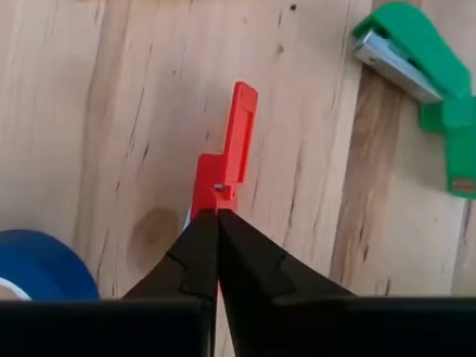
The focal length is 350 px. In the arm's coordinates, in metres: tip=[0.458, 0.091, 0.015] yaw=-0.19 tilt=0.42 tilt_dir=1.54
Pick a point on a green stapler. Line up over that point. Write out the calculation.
Green stapler: at (424, 69)
Going straight down, the gripper lands at: (220, 214)
Gap right in the image ≈ 0.065 m
Gap up in the image ≈ 0.048 m
Image right, in the arm's axes = (cos(yaw), sin(yaw)) = (cos(-0.19), sin(-0.19)) = (0.982, -0.189)
Image up, in the arm's axes = (-sin(yaw), cos(yaw)) = (0.189, 0.982)
Move = gap right × image right + gap up × image up = 0.065 × (0.982, -0.189) + 0.048 × (0.189, 0.982) = (0.073, 0.035) m
Target = tip + move = (0.458, 0.091) + (0.073, 0.035) = (0.531, 0.126) m
Distance to move = √(0.073² + 0.035²) = 0.081 m
Lined up before the move (within 0.02 m)? 0.081 ≥ 0.02, so no
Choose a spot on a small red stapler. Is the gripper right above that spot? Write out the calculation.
Small red stapler: at (231, 145)
Going straight down, the gripper lands at: (220, 214)
Gap right in the image ≈ 0.003 m
Gap up in the image ≈ 0.023 m
Image right, in the arm's axes = (cos(yaw), sin(yaw)) = (cos(-0.19), sin(-0.19)) = (0.982, -0.189)
Image up, in the arm's axes = (-sin(yaw), cos(yaw)) = (0.189, 0.982)
Move = gap right × image right + gap up × image up = 0.003 × (0.982, -0.189) + 0.023 × (0.189, 0.982) = (0.007, 0.022) m
Target = tip + move = (0.458, 0.091) + (0.007, 0.022) = (0.465, 0.113) m
Distance to move = √(0.007² + 0.022²) = 0.023 m
Lined up (within 0.02 m)? 0.023 ≥ 0.02, so no
